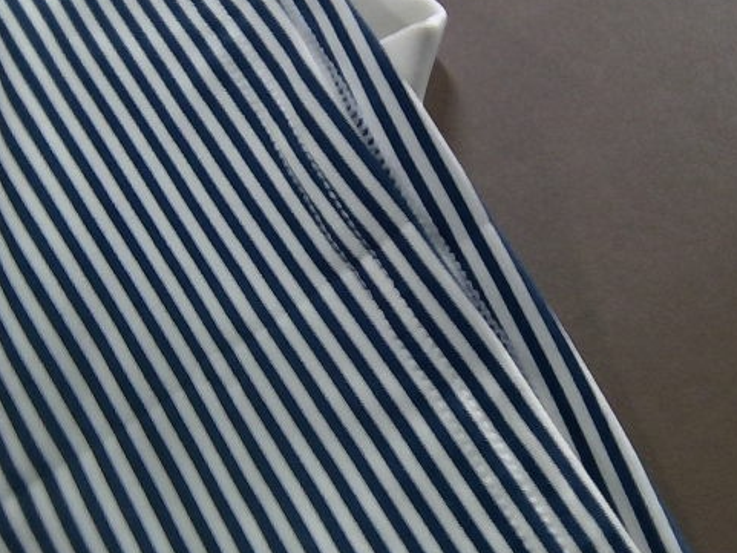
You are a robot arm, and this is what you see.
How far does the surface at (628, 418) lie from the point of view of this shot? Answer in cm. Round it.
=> Close to 17 cm.
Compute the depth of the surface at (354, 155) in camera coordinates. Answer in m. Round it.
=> 0.18 m, roughly.
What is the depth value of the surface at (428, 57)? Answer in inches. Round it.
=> It's about 7 in away.
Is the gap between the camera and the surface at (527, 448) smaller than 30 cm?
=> Yes.
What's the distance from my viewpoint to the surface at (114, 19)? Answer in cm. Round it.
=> 20 cm, roughly.
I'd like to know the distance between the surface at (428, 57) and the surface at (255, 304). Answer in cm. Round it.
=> Estimated: 8 cm.
